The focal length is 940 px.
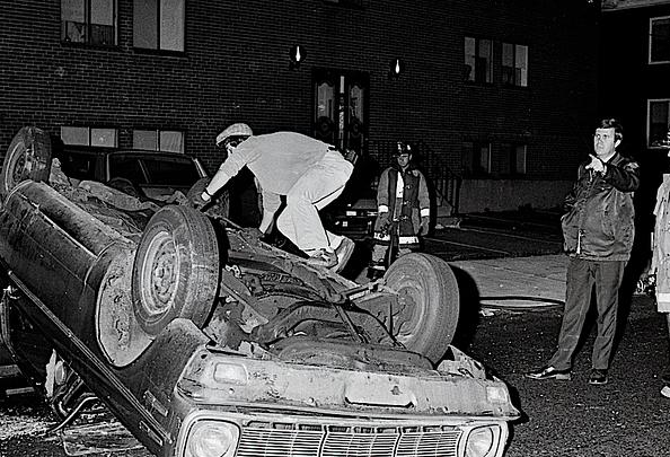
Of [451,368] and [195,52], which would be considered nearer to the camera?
[451,368]

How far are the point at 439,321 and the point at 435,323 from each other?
22 millimetres

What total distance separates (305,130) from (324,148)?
43.5ft

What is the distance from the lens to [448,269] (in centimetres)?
499

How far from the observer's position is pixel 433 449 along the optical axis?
13.8ft

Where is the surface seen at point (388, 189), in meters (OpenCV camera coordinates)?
(0.65, -0.48, 11.45)

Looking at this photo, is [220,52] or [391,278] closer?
[391,278]

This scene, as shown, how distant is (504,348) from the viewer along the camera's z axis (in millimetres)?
8192

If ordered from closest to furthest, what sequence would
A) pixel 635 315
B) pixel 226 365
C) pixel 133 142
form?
pixel 226 365 < pixel 635 315 < pixel 133 142

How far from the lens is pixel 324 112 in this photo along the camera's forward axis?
856 inches

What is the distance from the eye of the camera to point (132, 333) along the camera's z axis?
177 inches

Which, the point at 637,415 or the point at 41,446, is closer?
the point at 41,446

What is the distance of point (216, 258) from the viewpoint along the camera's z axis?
4.33 meters

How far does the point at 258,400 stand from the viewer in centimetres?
381

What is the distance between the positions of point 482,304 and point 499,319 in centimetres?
90

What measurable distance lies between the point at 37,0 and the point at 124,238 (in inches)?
549

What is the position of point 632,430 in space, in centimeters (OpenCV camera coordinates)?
(184, 125, 574)

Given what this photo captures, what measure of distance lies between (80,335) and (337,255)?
3063 millimetres

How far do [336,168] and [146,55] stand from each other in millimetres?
11886

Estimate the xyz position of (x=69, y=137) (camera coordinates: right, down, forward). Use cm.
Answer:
(-508, -175, 1824)

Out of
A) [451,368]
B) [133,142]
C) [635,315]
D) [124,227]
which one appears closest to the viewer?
[451,368]

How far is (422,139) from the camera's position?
2322 cm

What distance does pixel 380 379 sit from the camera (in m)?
4.09
